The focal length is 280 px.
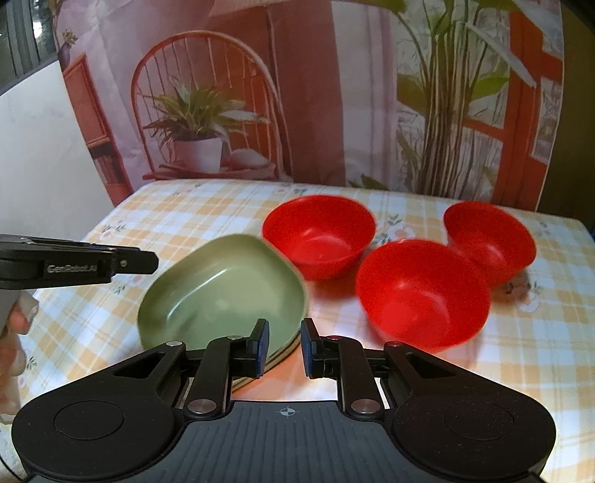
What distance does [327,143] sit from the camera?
1.614 ft

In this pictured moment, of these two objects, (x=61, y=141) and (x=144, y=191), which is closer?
(x=144, y=191)

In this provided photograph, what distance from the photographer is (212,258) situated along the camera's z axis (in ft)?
0.815

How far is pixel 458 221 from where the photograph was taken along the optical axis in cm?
28.8

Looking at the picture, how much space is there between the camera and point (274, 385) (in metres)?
0.218

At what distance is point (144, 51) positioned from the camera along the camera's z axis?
1.445ft

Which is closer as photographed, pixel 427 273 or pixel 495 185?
pixel 427 273

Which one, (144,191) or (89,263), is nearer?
(89,263)

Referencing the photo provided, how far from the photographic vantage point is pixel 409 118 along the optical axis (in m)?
0.392

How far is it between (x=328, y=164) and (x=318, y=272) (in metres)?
0.334

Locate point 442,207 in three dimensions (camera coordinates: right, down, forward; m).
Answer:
(0.241, -0.081, 0.376)

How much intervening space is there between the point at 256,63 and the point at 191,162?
30.8 centimetres

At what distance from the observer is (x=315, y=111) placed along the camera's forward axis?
0.453 meters

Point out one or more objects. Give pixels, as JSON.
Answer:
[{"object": "white wall", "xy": [37, 167]}, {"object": "green squarish plate", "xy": [223, 297]}]

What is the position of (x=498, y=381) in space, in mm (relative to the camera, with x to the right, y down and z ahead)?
(189, 109, 175)

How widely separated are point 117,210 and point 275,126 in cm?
38.0

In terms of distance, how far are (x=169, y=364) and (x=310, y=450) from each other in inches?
1.85

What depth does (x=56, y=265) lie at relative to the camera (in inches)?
4.24
